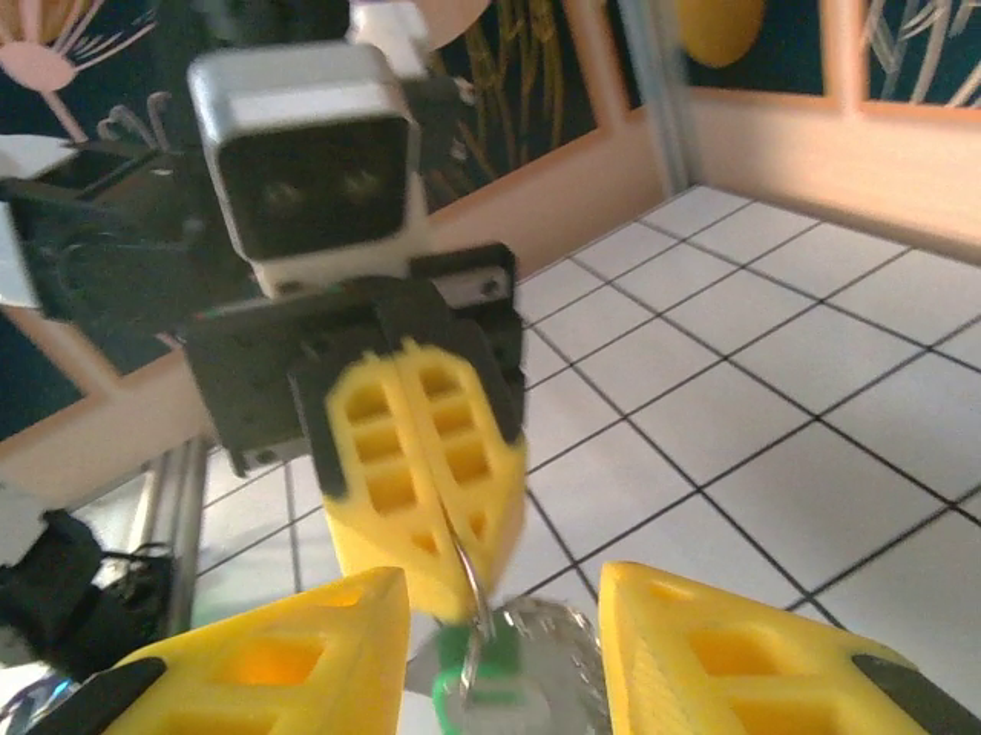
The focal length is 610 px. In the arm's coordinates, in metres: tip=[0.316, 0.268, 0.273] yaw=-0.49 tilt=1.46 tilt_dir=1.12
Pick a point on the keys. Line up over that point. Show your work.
Keys: at (468, 697)
Going straight down, the gripper lands: below the image
Error right in the image ≈ -0.025 m
Error up in the image ≈ 0.013 m
Image right, in the arm's axes = (cos(yaw), sin(yaw)) = (cos(-0.49), sin(-0.49)) = (0.882, -0.471)
Image up, in the arm's axes = (-sin(yaw), cos(yaw)) = (0.471, 0.882)
Move = error right · image right + error up · image up = -0.025 · (0.882, -0.471) + 0.013 · (0.471, 0.882) = (-0.016, 0.023) m
New position = tip + move = (0.316, 0.268) + (-0.016, 0.023) = (0.300, 0.291) m
Distance to move = √((-0.016)² + 0.023²) = 0.028 m
Lined up before the move (within 0.02 m)? 0.028 ≥ 0.02, so no
